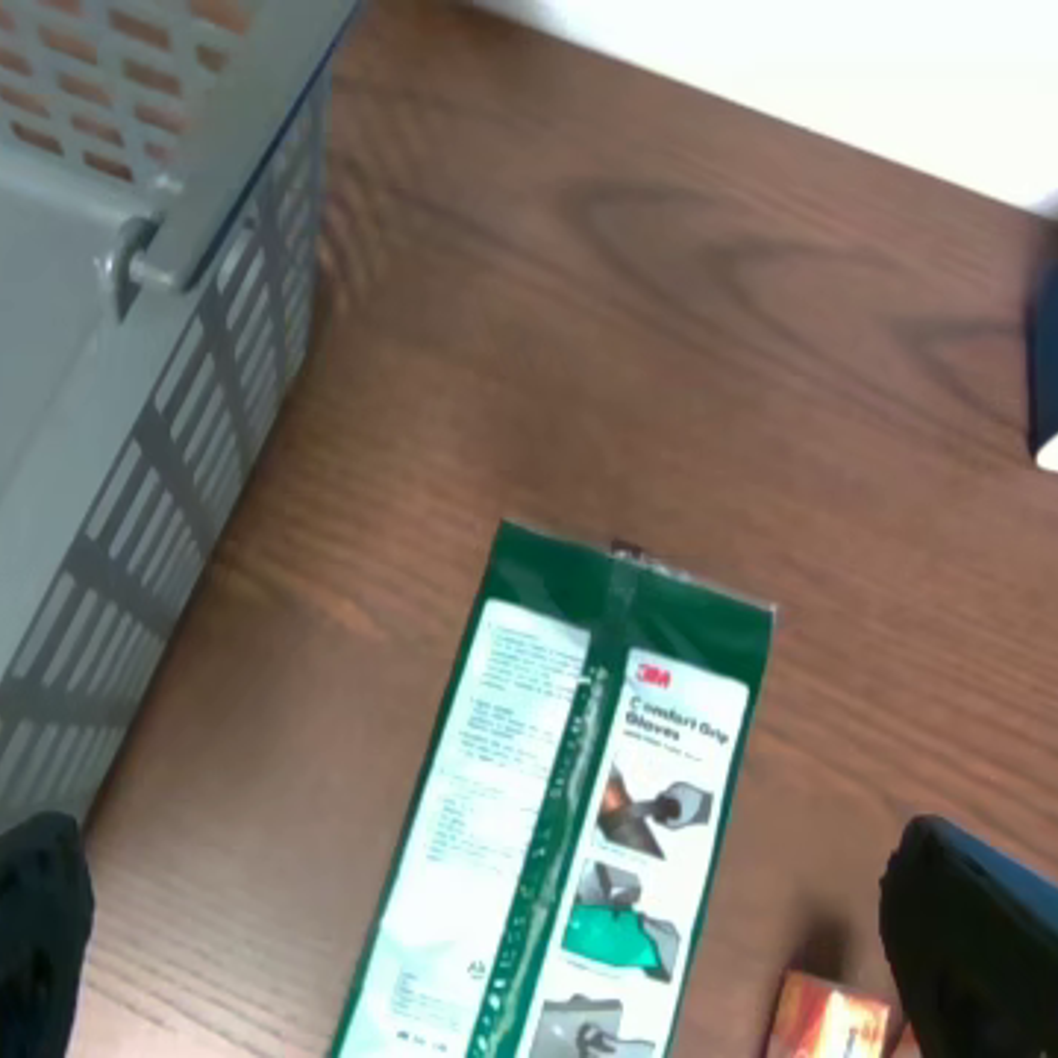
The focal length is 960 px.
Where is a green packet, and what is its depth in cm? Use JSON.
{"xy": [536, 930], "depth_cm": 40.4}
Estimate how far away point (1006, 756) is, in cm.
45.4
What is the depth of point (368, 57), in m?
0.52
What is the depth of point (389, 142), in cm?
50.8
